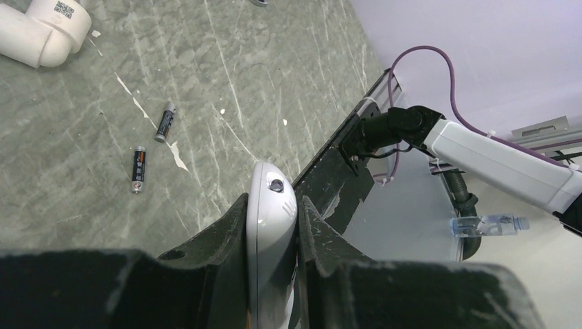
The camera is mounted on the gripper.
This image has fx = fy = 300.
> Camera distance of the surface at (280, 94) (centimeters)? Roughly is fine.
44 cm.
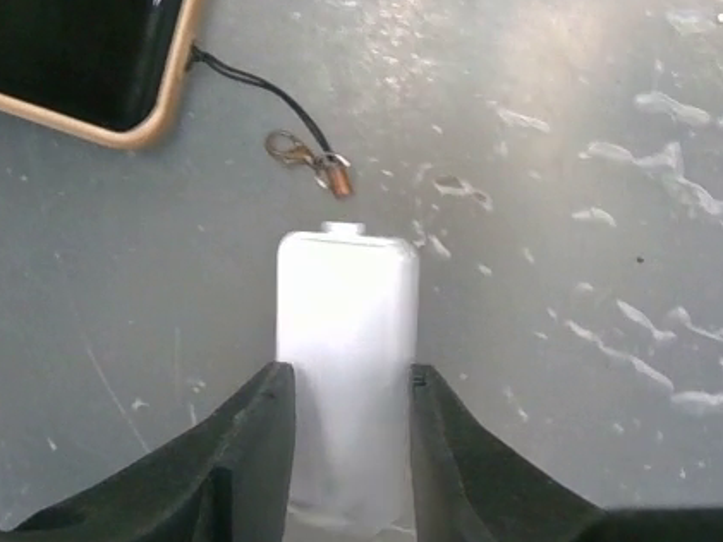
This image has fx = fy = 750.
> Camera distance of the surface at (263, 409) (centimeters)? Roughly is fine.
11 cm.
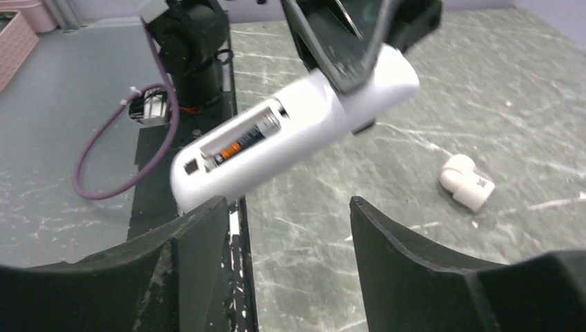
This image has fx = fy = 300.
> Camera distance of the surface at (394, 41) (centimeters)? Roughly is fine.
19 cm.
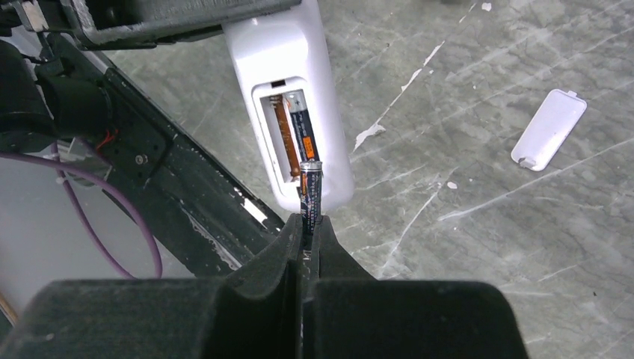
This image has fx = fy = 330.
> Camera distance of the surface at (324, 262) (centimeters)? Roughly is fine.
9 cm.
